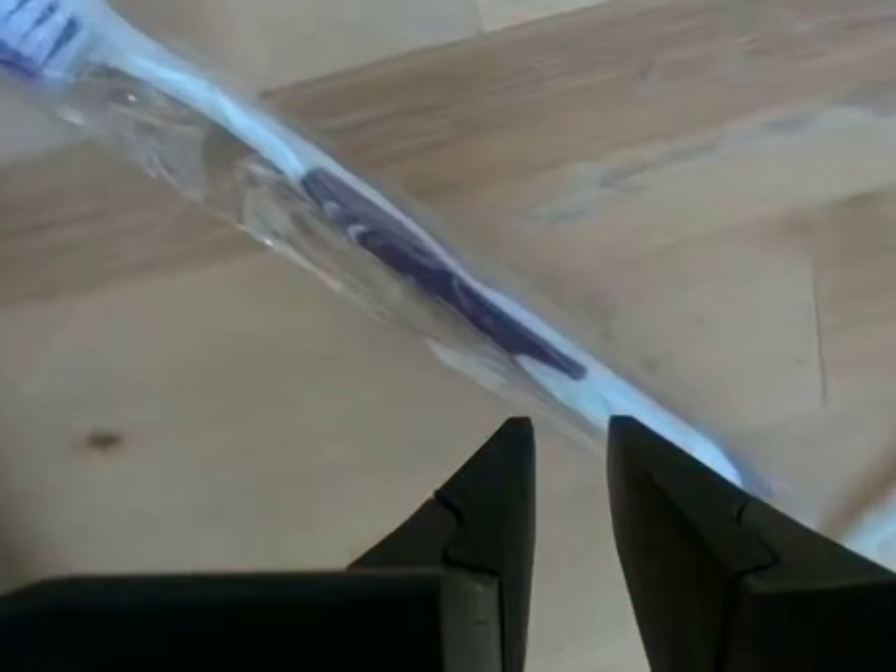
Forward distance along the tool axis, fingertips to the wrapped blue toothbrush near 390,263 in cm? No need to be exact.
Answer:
2 centimeters
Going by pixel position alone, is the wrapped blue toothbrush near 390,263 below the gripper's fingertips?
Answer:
no
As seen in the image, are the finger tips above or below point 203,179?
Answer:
below
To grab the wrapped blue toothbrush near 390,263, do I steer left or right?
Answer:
left
